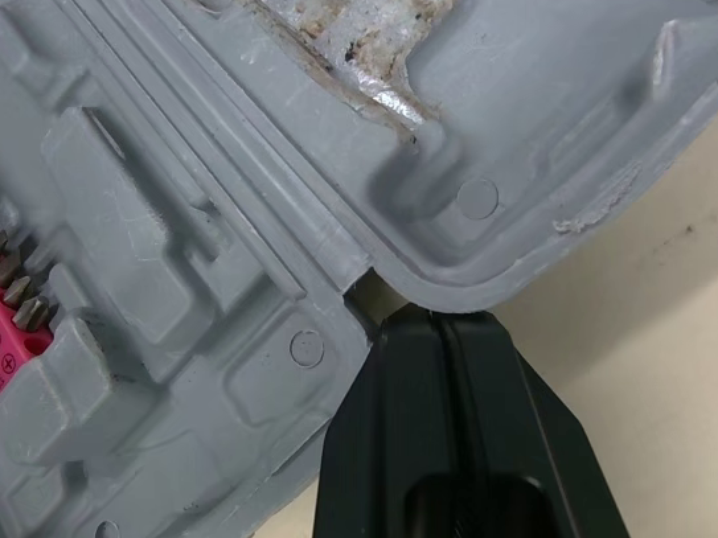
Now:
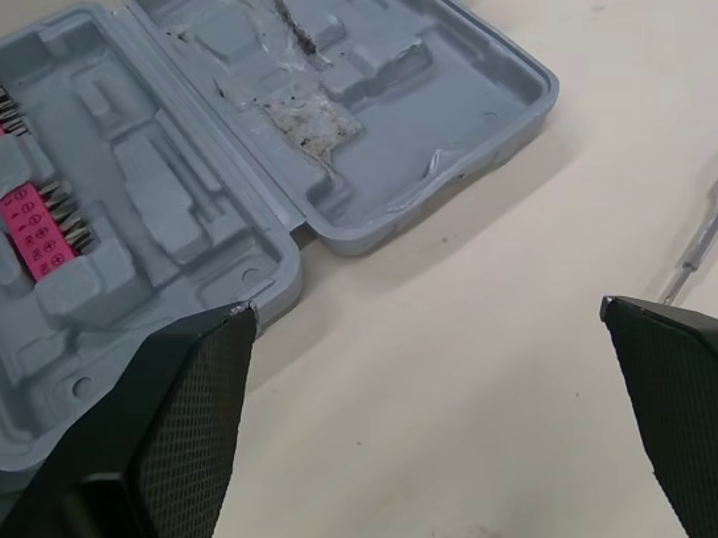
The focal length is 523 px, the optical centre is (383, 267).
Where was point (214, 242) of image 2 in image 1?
[223, 305]
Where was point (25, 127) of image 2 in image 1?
out of view
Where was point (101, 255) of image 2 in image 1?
[59, 355]
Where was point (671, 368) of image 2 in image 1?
on the gripper
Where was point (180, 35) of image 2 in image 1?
out of view
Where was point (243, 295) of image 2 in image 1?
[280, 447]
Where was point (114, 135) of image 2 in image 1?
[52, 103]
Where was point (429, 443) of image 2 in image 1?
out of view
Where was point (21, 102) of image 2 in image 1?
out of view
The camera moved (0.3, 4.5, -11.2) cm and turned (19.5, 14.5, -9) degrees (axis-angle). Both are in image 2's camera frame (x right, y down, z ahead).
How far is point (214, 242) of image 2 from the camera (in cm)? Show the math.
Match in image 1: (223, 305)
Lens distortion: small
Without the rotation = (223, 305) rotated by (-19.5, -14.5, 9) degrees = (18, 470)
Disparity in y = 470 - 242 = 228 px
Pixels from centre = 470 - 267 = 203 px
Depth = (focal length × move down - pixels from centre × move ahead) / disparity = (523 × 4.5 - 203 × (-11.2)) / 228 = (2353.5 - (-2273.6)) / 228 = 4627.1 / 228 = 20.3 cm
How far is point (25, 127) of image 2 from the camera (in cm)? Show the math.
Match in image 1: out of view, so can't triangulate
Depth ≈ 23.5 cm
